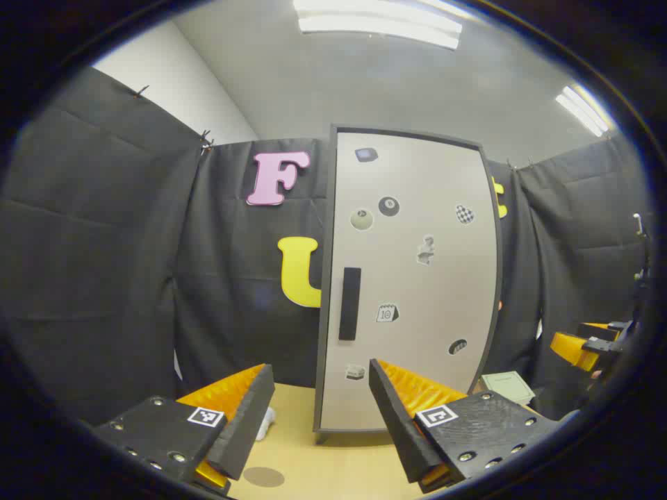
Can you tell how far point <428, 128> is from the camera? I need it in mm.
2030
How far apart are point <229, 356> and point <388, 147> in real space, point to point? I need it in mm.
1092
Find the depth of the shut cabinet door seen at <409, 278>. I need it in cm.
40.1
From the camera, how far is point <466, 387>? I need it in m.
0.359
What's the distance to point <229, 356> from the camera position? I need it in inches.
32.9
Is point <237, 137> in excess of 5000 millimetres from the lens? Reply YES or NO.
NO
